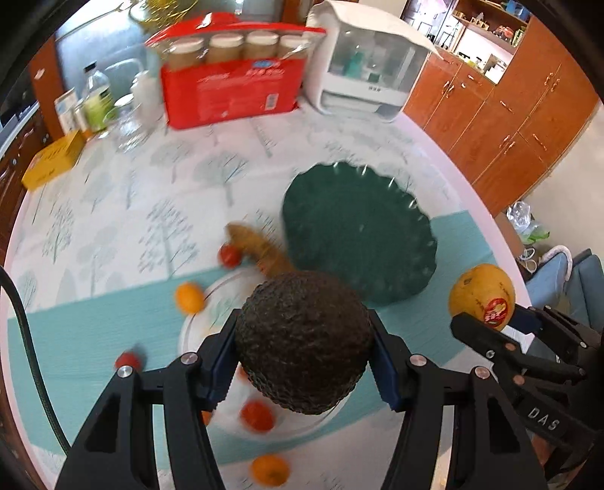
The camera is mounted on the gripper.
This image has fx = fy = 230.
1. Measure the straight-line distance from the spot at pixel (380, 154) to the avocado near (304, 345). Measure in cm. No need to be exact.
48 centimetres
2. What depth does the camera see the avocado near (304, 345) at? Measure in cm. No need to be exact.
7 centimetres
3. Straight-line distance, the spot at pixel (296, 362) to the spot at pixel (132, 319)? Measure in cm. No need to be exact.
25 centimetres
